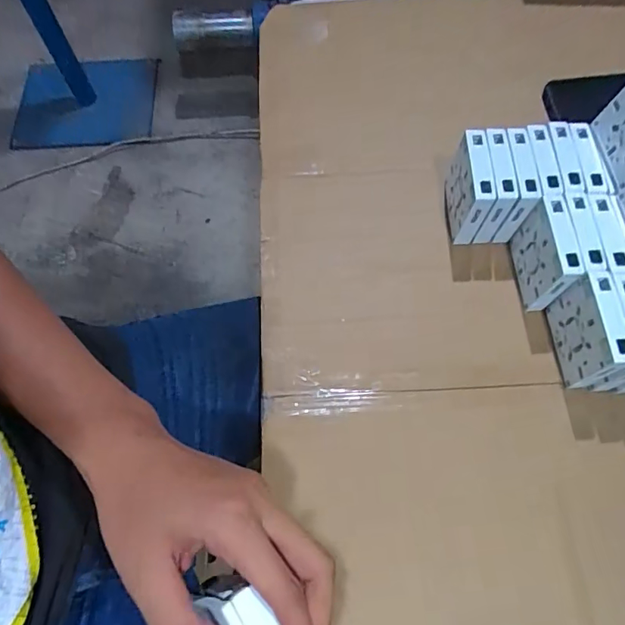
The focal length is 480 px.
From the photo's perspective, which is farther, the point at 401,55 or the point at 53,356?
the point at 401,55

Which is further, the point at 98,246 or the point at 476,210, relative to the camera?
the point at 98,246

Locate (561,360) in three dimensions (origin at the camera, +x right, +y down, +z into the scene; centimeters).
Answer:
(25.0, 4.8, 48.7)

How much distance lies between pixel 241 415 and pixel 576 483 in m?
0.318

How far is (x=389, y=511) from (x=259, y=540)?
9.51 inches

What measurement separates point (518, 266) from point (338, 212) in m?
0.214

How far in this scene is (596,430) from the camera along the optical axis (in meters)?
0.464

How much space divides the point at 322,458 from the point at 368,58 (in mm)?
695

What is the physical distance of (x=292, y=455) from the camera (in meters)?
0.456

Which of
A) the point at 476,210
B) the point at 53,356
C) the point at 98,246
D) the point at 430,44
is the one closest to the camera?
the point at 53,356

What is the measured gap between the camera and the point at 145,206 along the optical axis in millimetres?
1437

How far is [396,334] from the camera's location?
51.4 centimetres

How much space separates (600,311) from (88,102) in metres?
1.611

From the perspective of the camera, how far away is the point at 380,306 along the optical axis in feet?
1.731

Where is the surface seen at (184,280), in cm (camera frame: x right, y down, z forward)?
(-36.4, -9.1, 136.8)

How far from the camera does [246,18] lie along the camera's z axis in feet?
4.250

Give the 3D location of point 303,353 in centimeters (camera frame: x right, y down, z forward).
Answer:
(-1.0, 4.2, 49.4)

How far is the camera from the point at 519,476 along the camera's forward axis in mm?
453

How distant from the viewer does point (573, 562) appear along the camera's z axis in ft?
1.387

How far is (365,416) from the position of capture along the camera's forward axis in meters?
0.473

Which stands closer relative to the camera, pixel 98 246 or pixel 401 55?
pixel 401 55

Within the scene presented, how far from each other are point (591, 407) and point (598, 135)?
0.898 feet

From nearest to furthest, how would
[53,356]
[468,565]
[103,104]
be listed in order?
[53,356]
[468,565]
[103,104]
